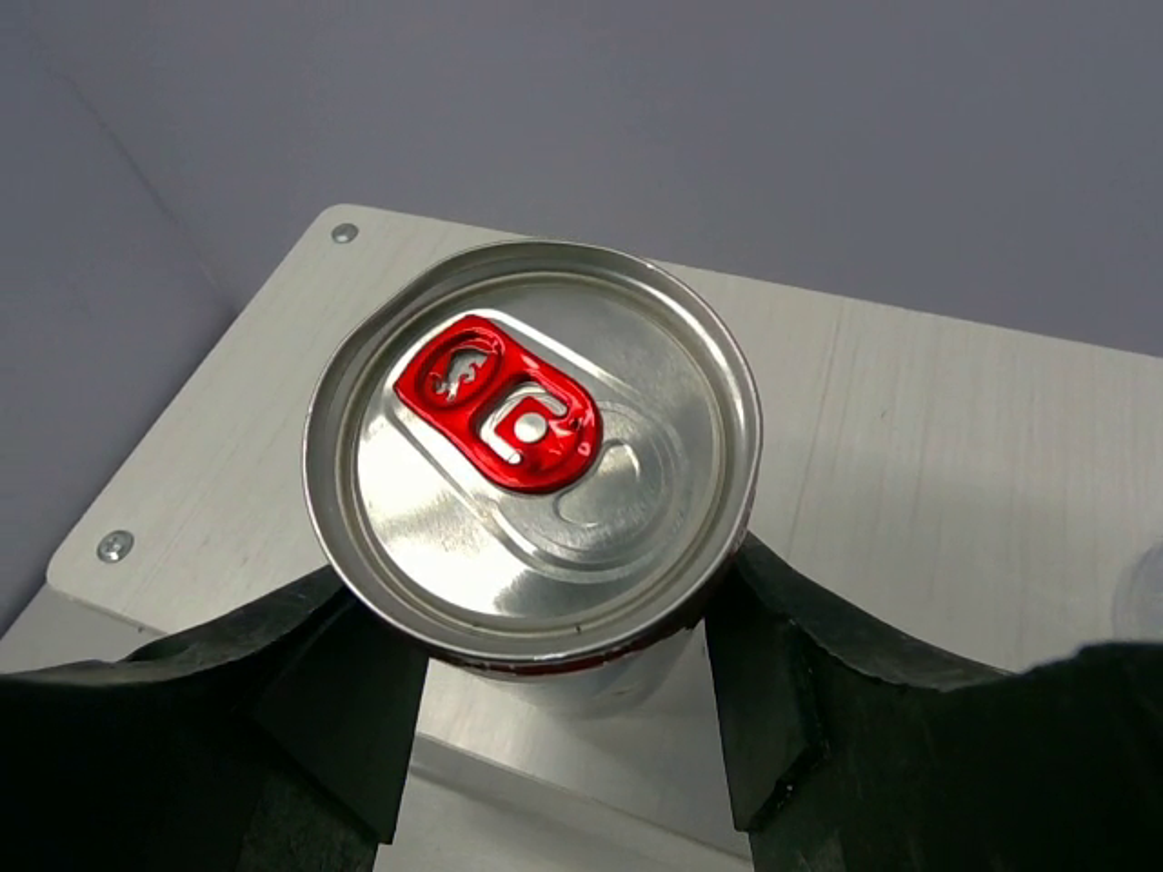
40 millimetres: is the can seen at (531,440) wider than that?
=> Yep
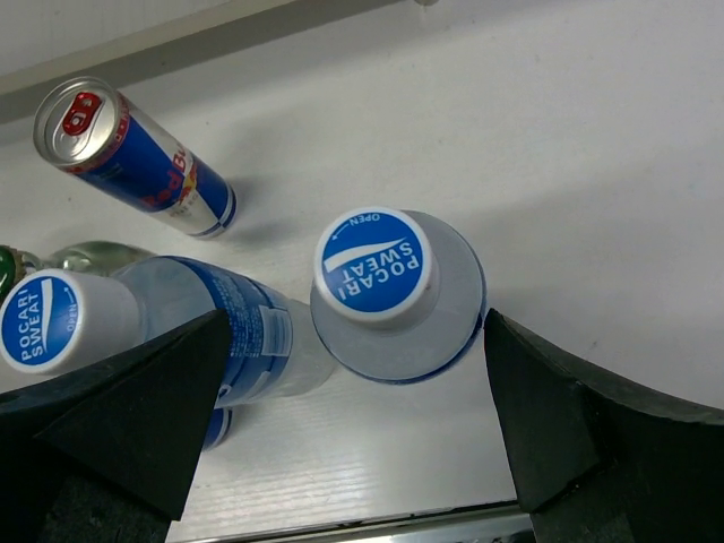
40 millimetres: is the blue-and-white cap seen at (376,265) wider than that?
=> Nope
